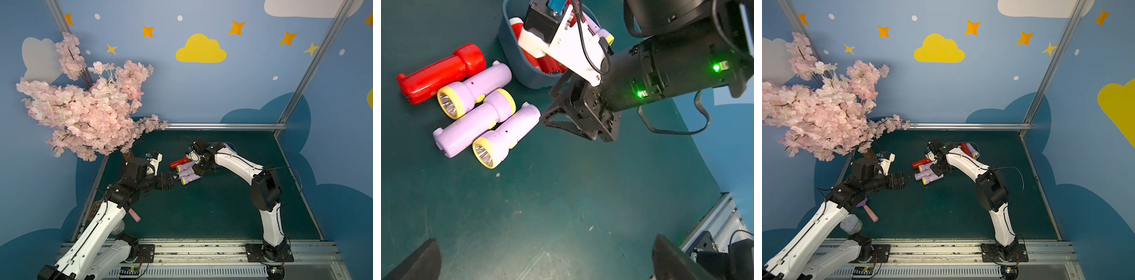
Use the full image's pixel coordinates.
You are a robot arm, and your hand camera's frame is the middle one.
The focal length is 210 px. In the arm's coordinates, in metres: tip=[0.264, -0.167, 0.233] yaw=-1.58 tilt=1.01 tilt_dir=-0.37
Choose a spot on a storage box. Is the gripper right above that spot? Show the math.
Storage box: pixel (521, 69)
Going straight down, the gripper lands at: (460, 226)
Offset right in the image ≈ 0.057 m
Offset up in the image ≈ 0.229 m
Image right, in the arm's axes = (cos(yaw), sin(yaw)) = (cos(-1.58), sin(-1.58)) = (-0.009, -1.000)
Image up, in the arm's axes = (-sin(yaw), cos(yaw)) = (1.000, -0.009)
Move = offset right × image right + offset up × image up = 0.057 × (-0.009, -1.000) + 0.229 × (1.000, -0.009) = (0.228, -0.059) m
New position = tip + move = (0.264, -0.167) + (0.228, -0.059) = (0.492, -0.226) m
Length of the move = √(0.228² + (-0.059)²) = 0.236 m
Lined up (within 0.02 m)? 0.236 ≥ 0.02, so no
